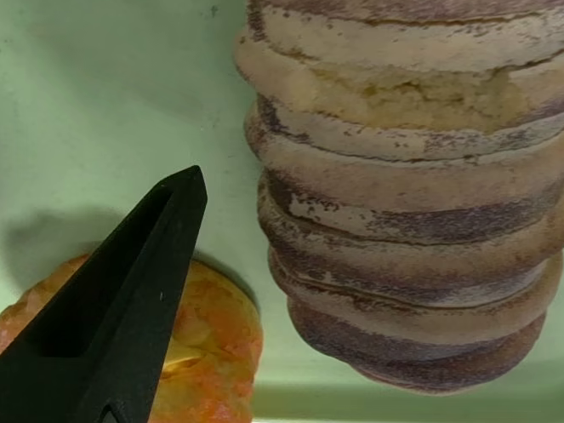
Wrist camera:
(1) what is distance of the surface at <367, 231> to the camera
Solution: 9.8 cm
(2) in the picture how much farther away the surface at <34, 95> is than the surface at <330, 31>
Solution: 7.5 cm
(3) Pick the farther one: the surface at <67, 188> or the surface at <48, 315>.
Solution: the surface at <67, 188>
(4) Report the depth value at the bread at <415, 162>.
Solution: 8.7 cm
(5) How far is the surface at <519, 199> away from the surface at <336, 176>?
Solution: 3.1 cm
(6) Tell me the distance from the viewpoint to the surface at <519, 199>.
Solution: 8.8 cm
